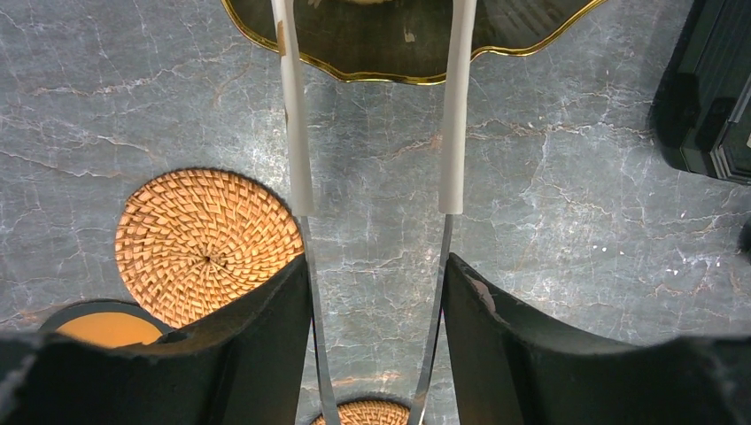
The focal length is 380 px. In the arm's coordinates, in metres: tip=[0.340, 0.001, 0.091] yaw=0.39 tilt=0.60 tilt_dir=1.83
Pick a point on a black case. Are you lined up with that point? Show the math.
Black case: at (700, 114)
Where the gripper would land if lowered vertically: (365, 206)
Gap right in the picture: about 0.167 m
Gap up in the picture: about 0.052 m
Picture right, in the arm's axes = (cos(yaw), sin(yaw)) = (cos(0.39), sin(0.39)) = (0.925, 0.380)
Picture up, in the arm's axes = (-sin(yaw), cos(yaw)) = (-0.380, 0.925)
Move = gap right * picture right + gap up * picture up = 0.167 * (0.925, 0.380) + 0.052 * (-0.380, 0.925) = (0.135, 0.112) m
New position = tip + move = (0.340, 0.001) + (0.135, 0.112) = (0.475, 0.113) m
Distance to move = sqrt(0.135^2 + 0.112^2) = 0.175 m
Lined up (within 0.02 m)? 0.175 >= 0.02, so no
